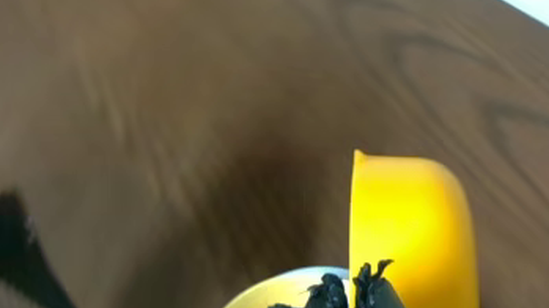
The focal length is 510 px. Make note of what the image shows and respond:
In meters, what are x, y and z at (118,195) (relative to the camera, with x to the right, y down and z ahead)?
(-0.130, 0.035, 0.455)

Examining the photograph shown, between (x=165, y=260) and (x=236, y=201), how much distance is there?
69 mm

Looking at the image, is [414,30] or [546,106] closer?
[546,106]

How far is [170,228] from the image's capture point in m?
0.422

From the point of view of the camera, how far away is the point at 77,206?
1.512 ft

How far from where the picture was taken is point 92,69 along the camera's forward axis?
55.3 centimetres

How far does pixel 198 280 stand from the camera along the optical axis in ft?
1.280

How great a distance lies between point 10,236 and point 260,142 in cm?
22.8

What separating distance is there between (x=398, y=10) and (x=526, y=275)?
276 millimetres

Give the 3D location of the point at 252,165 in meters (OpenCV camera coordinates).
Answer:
(-0.017, 0.010, 0.431)

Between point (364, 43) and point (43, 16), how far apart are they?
15.39 inches

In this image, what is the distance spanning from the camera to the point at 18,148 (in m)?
0.519

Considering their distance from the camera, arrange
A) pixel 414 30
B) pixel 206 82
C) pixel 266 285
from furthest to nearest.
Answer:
pixel 206 82 > pixel 414 30 > pixel 266 285

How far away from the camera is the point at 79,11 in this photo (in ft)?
2.019

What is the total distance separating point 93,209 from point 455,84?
325 mm

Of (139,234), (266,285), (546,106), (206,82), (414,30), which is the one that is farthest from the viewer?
(206,82)

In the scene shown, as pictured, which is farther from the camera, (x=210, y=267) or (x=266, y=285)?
(x=210, y=267)

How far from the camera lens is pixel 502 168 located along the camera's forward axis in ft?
1.198

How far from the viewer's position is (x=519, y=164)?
364mm

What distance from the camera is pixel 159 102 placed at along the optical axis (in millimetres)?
501

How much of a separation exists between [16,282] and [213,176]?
0.199 metres

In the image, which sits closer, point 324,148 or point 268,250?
point 268,250

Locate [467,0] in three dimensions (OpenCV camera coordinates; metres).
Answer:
(0.185, -0.146, 0.464)
